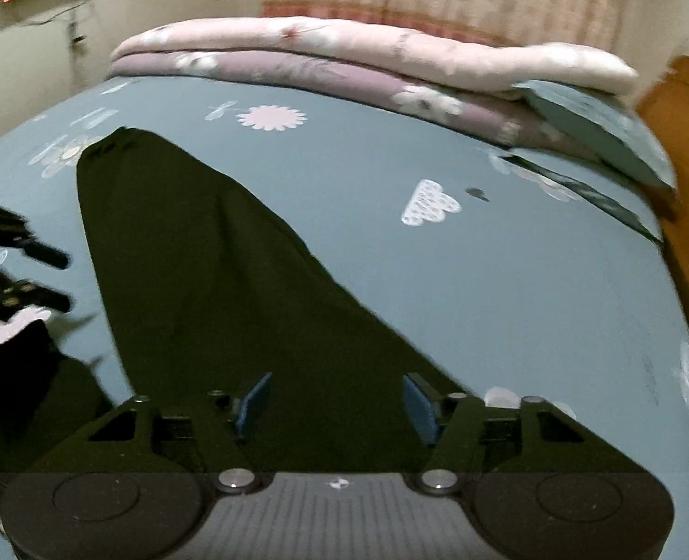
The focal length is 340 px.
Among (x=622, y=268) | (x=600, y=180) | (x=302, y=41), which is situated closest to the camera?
(x=622, y=268)

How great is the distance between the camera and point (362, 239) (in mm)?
404

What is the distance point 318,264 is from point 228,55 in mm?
898

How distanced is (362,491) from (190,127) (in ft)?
2.396

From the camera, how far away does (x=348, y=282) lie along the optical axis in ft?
1.167

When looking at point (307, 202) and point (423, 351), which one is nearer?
point (423, 351)

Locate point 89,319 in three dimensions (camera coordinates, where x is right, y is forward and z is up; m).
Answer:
(-0.269, 0.289, -0.038)

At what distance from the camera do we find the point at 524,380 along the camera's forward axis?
29.6cm

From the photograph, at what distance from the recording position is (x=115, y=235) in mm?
372

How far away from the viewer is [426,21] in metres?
1.650

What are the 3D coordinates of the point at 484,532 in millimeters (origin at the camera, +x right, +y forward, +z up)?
(21, 38, -38)

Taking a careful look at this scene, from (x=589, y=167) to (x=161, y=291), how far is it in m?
0.835

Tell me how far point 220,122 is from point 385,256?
48.9 cm

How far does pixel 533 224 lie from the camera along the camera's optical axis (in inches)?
19.08

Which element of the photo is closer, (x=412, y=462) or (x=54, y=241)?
(x=412, y=462)

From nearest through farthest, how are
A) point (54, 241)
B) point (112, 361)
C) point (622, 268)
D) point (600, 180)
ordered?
point (112, 361) → point (54, 241) → point (622, 268) → point (600, 180)

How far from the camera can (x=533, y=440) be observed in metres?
0.063

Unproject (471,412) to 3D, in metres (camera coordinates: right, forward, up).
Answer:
(0.034, 0.082, -0.035)

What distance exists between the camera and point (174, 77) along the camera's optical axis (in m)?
0.920

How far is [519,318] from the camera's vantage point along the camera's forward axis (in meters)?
0.350

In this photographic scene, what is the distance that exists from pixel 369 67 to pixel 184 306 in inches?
29.11

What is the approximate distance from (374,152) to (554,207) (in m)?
0.345

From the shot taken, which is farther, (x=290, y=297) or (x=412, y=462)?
(x=290, y=297)
